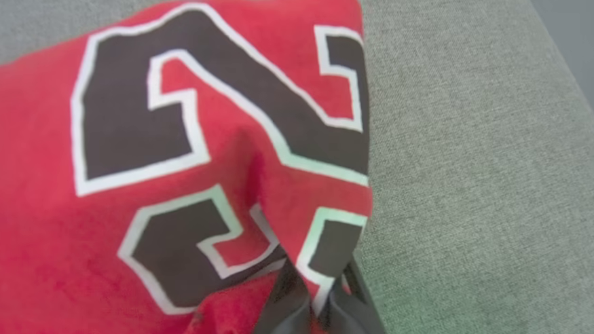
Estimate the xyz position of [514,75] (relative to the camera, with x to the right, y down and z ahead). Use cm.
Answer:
(10.7, -4.5, 16.1)

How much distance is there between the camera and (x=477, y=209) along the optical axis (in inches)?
5.51

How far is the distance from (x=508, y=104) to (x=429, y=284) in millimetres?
94

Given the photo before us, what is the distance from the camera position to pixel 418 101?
0.508ft

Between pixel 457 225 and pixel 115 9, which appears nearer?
pixel 457 225

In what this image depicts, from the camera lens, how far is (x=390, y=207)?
140 mm

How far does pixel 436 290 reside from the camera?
0.129m

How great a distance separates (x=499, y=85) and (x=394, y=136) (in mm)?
62

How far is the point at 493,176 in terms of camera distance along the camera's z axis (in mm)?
144

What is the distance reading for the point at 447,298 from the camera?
127 mm

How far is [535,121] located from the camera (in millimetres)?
150

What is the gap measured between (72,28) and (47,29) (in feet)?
0.040

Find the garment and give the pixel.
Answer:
[18,220]

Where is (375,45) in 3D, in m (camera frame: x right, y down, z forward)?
(0.038, -0.058, 0.163)

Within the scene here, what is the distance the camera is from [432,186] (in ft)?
0.471

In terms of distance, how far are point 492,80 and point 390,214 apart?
86 mm
